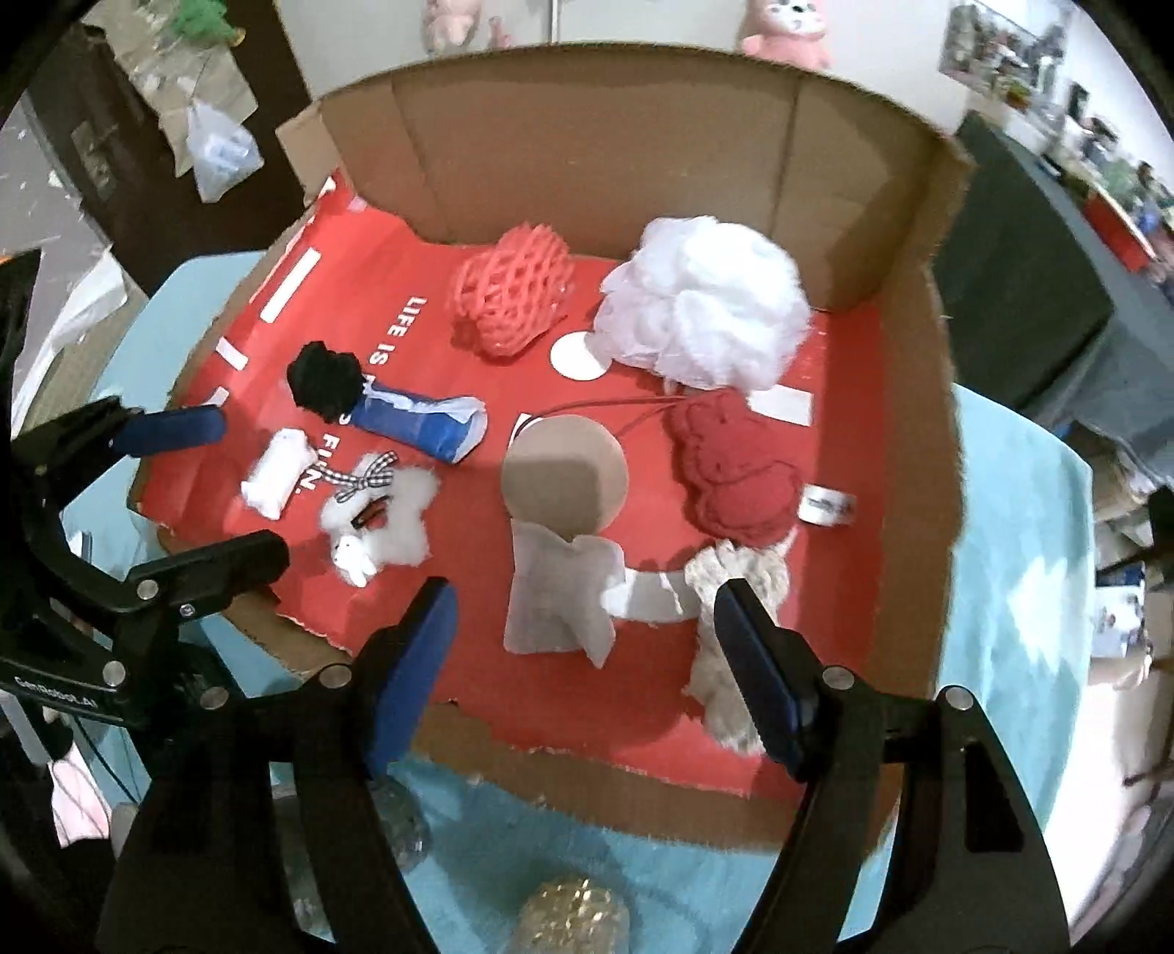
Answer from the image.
- If tape were laid horizontally from the left edge of the picture, which would it reach only using more tape, the tan disc at (x=564, y=472) or the red bunny plush at (x=748, y=492)? Format: JSON
- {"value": "the red bunny plush"}
- Looking from the camera, should the label 'the red bunny plush at (x=748, y=492) is on the left of the tan disc at (x=564, y=472)' be rejected? Format: JSON
- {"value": "yes"}
